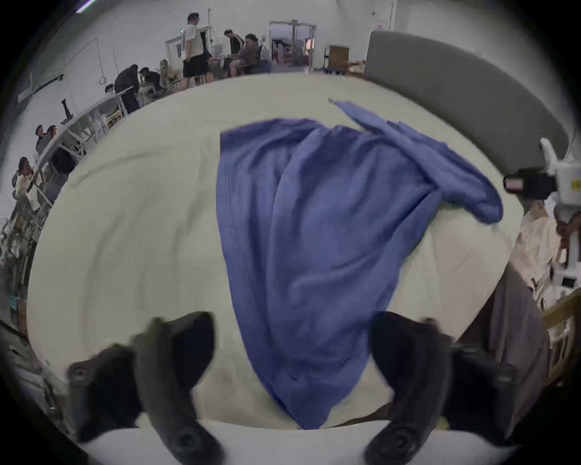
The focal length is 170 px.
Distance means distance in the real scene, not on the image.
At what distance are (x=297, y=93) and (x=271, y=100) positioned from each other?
0.12 metres

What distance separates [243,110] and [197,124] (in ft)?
0.41

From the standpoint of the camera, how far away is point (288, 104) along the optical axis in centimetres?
37.8

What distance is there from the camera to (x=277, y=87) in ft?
1.72

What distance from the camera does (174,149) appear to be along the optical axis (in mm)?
268

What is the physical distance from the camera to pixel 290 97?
416mm

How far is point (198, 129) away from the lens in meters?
0.31

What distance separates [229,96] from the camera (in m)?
0.49

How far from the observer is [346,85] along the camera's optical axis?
23.34 inches

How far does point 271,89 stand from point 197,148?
1.543ft

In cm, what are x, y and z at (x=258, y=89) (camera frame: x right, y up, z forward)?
(-12.7, 57.2, 52.2)

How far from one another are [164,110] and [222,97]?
373mm

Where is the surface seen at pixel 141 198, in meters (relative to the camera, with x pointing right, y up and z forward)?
(-0.241, 0.056, 0.205)

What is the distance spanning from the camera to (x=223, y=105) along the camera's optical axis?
0.41 meters

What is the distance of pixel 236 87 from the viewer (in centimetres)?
60.3

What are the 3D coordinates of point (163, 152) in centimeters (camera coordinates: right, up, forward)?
(-26.2, 16.5, 26.6)
